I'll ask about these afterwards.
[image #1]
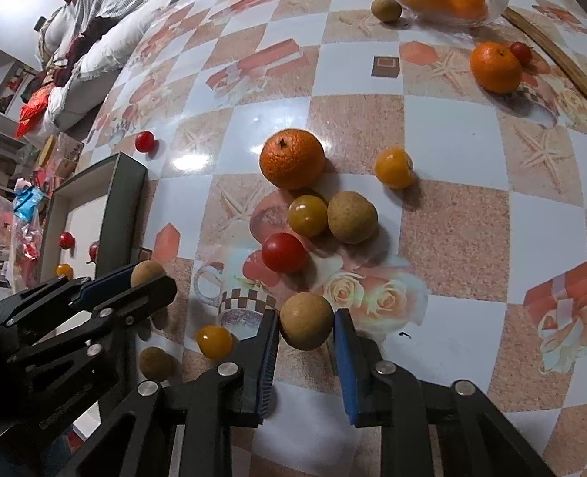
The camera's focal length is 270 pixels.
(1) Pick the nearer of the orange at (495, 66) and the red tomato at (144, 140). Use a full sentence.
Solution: Between the orange at (495, 66) and the red tomato at (144, 140), the one more in the foreground is the orange.
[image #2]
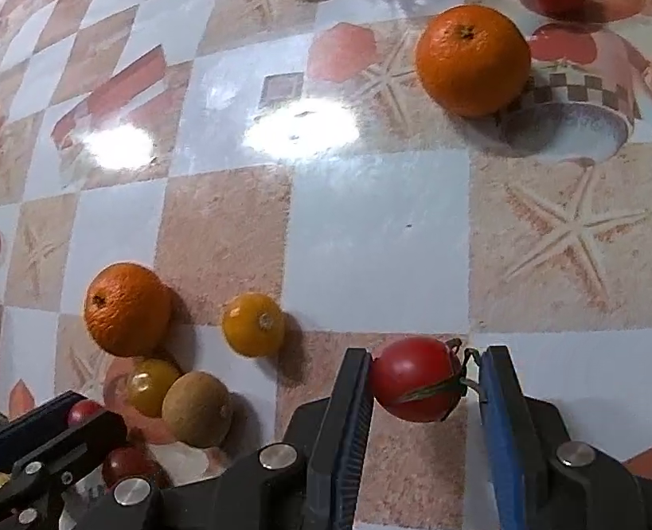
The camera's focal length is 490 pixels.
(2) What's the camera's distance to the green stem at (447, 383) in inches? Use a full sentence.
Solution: The depth of the green stem at (447, 383) is 4.3 inches.
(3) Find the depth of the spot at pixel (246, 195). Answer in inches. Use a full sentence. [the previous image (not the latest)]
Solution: The estimated depth of the spot at pixel (246, 195) from the camera is 6.9 inches.
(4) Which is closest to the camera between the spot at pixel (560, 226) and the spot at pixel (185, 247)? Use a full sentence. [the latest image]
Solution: In the comparison between the spot at pixel (560, 226) and the spot at pixel (185, 247), the closer to the camera is the spot at pixel (560, 226).
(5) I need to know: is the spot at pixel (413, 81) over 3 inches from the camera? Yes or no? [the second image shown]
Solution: yes
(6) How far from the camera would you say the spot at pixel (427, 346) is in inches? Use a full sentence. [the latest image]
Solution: The distance between the lens and the spot at pixel (427, 346) is 4.5 inches.
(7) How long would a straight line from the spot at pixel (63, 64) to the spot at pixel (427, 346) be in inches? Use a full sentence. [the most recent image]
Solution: Between the spot at pixel (63, 64) and the spot at pixel (427, 346), the distance is 12.3 inches.
